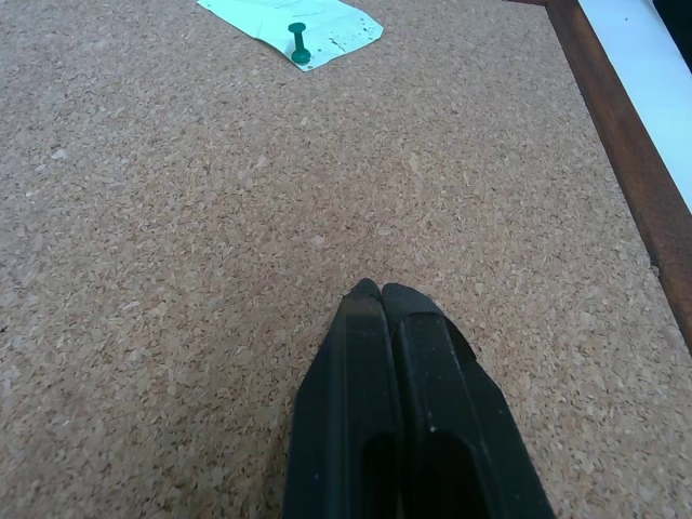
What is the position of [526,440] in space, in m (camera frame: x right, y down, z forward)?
(0.038, 0.039, 0.092)

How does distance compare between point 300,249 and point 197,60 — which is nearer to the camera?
point 300,249

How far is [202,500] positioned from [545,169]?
138mm

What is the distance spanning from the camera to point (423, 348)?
7.1cm

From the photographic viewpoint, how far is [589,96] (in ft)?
0.570

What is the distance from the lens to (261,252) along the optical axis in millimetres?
114

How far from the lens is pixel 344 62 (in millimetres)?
173

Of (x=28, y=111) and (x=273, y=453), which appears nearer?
(x=273, y=453)

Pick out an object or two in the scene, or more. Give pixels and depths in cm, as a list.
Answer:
- small dark green pushpin (300, 42): 16.7 cm

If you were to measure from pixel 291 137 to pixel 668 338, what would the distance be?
4.86 inches

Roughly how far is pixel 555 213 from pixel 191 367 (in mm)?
113

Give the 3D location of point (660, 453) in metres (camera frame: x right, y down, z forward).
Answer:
(0.068, 0.042, 0.093)

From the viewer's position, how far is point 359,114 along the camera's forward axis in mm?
153

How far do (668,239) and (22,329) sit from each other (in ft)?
0.579

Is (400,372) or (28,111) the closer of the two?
(400,372)

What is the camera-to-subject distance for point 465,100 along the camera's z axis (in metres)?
0.165

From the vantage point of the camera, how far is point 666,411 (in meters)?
0.098

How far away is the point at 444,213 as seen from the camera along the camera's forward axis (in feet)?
0.422
